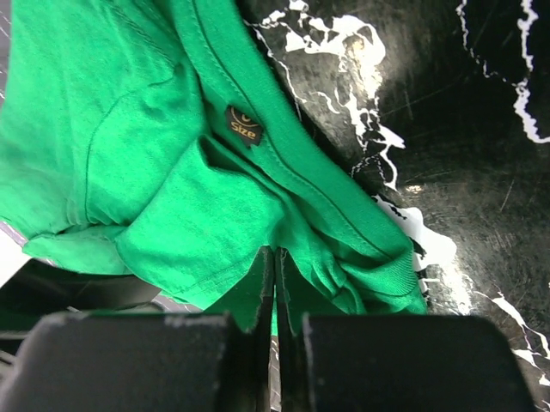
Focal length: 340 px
<question>Pixel (285, 263) and pixel (27, 112): distance, in metres?</question>
<answer>0.214</answer>
<question>does pixel (346, 262) sit further than 0.2 metres away from the lens</question>
<answer>No</answer>
<question>Can you tell how much farther the camera is from pixel (207, 227) than from pixel (381, 136), in metres?</question>
<answer>0.069</answer>
<question>Estimate how far from the lens pixel (2, 253) is. Report lengths in metres.</question>
<answer>0.709</answer>
<question>So how far away from us is pixel (285, 263) in this picture, in metres?</question>
<answer>0.122</answer>
<question>Say whether pixel (27, 112) sits closer to the lens than pixel (188, 142) does.</question>
<answer>No</answer>
